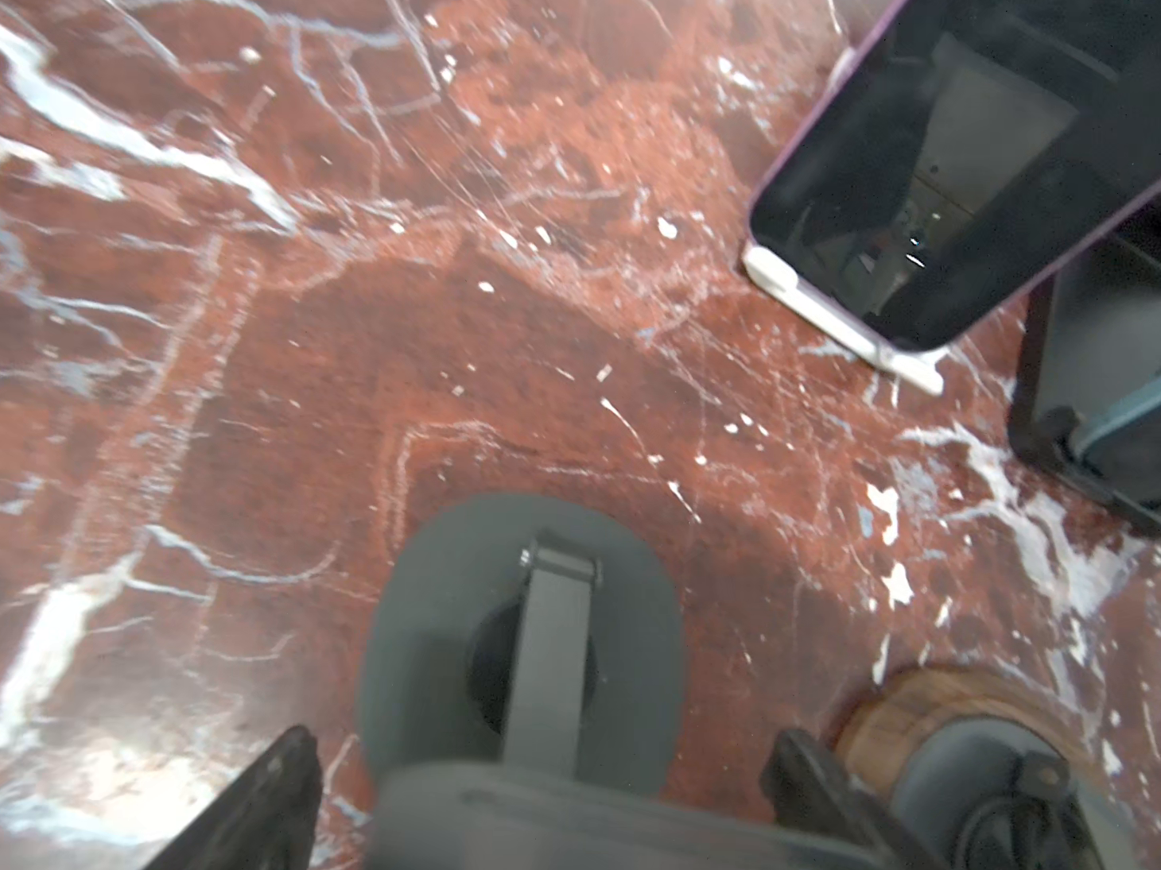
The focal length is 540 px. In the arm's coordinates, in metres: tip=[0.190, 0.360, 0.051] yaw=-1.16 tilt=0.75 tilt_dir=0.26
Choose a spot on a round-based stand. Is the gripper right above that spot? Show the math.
Round-based stand: pixel (439, 626)
Spot straight below the gripper: (508, 708)
Offset right in the picture: about -0.018 m
Offset up in the picture: about 0.019 m
Picture right, in the arm's axes = (cos(yaw), sin(yaw)) = (cos(-1.16), sin(-1.16)) = (0.399, -0.917)
Picture up, in the arm's axes = (-sin(yaw), cos(yaw)) = (0.917, 0.399)
Move = offset right * picture right + offset up * picture up = -0.018 * (0.399, -0.917) + 0.019 * (0.917, 0.399) = (0.010, 0.024) m
Target = tip + move = (0.190, 0.360) + (0.010, 0.024) = (0.200, 0.384) m
Distance to move = sqrt(0.010^2 + 0.024^2) = 0.026 m
Lined up (within 0.02 m)? 0.026 >= 0.02, so no
